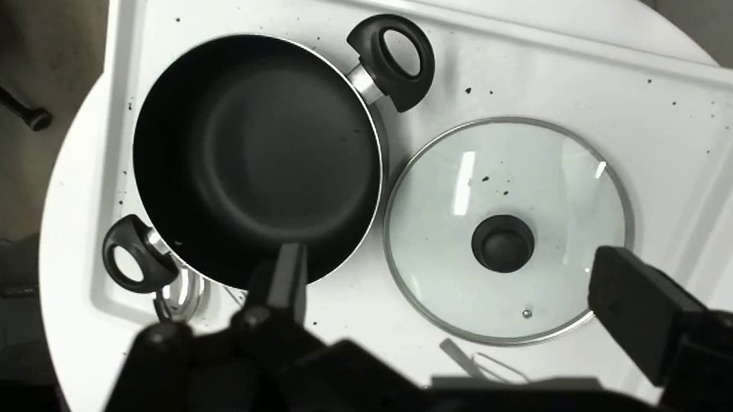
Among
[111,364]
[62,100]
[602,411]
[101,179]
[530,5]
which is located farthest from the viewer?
[62,100]

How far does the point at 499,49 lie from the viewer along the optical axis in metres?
0.514

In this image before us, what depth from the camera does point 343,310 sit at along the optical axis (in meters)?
0.623

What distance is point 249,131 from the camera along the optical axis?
1.883 feet

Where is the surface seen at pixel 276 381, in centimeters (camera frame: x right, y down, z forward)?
(-1.8, 3.4, 10.1)

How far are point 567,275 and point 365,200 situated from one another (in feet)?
0.744

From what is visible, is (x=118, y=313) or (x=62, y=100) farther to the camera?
(x=62, y=100)

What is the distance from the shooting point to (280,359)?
0.101 m

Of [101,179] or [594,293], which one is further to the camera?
[101,179]

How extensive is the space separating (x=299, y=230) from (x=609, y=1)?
38.6 cm

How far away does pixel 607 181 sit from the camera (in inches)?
20.65

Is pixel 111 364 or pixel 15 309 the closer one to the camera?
pixel 111 364

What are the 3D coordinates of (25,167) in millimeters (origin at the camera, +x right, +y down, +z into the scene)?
(-988, -111, 1478)

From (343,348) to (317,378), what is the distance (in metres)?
0.010

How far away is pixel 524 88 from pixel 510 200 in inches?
4.47

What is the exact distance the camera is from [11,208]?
1.527 meters

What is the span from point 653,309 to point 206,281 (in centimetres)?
58.0

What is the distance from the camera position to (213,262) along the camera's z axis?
0.541 m

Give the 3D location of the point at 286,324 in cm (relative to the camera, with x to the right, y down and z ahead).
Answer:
(-1.7, 2.6, 11.3)

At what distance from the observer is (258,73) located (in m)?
0.542

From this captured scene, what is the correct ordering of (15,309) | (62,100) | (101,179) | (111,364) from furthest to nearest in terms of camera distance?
(62,100)
(15,309)
(111,364)
(101,179)

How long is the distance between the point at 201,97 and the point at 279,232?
0.560 ft

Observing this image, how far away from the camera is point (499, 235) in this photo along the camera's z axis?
0.507m
